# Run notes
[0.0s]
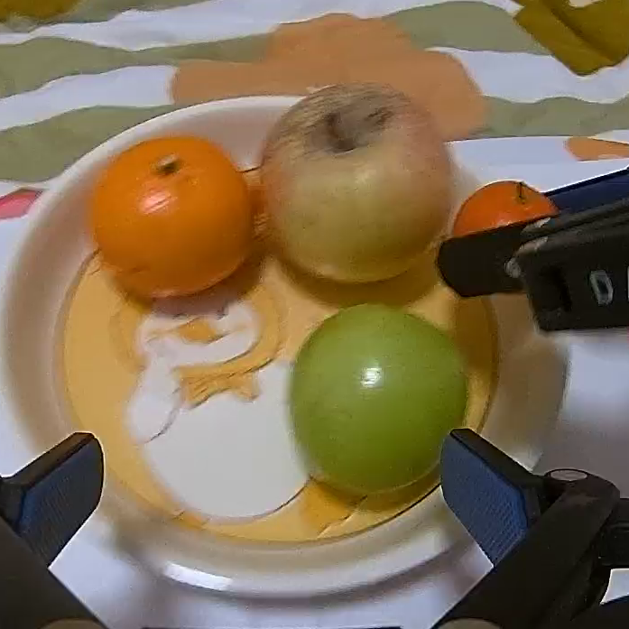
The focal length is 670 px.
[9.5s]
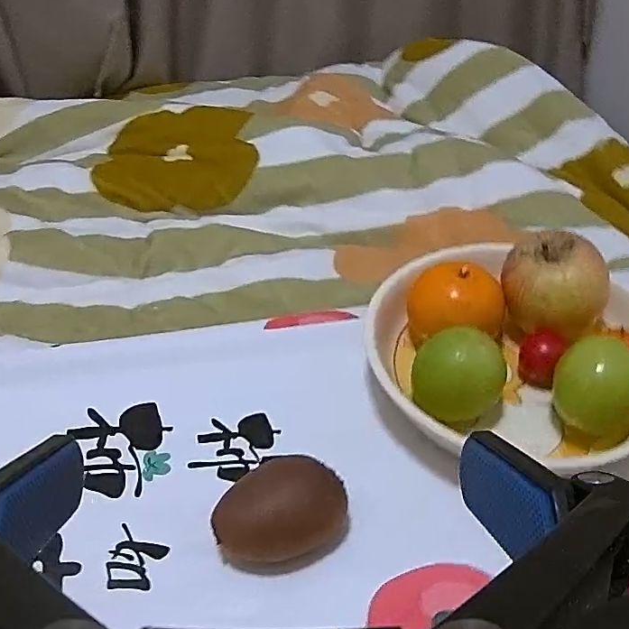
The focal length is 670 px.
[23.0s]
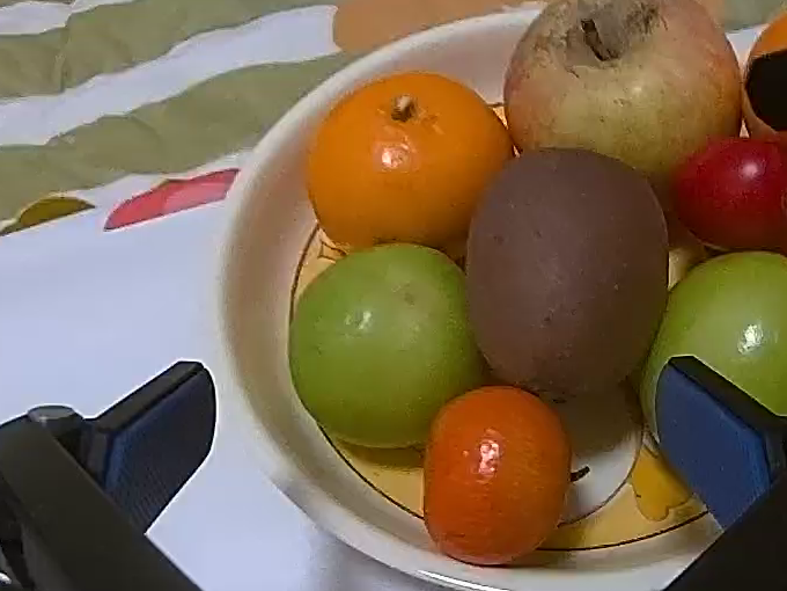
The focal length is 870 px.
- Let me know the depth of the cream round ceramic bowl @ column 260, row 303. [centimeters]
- about 24.5 cm
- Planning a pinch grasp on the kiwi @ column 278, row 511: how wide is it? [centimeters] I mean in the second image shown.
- about 6.5 cm
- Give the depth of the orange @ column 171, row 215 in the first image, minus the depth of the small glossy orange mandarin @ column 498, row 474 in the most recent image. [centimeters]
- 5.4 cm
